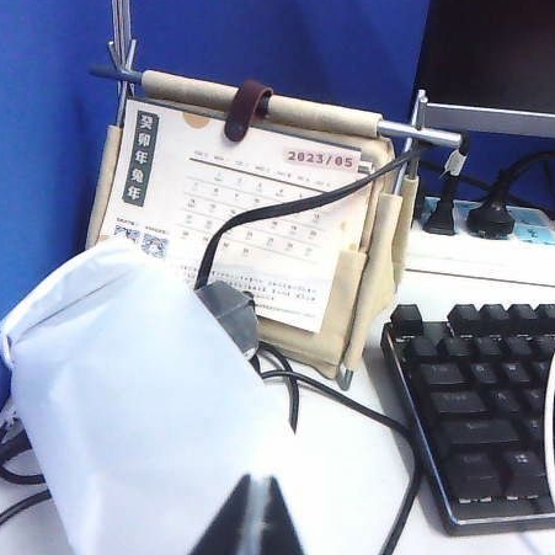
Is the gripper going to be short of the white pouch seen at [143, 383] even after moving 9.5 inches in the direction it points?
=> nope
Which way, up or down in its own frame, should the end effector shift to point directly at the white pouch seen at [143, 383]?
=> down
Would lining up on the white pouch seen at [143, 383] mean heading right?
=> nope
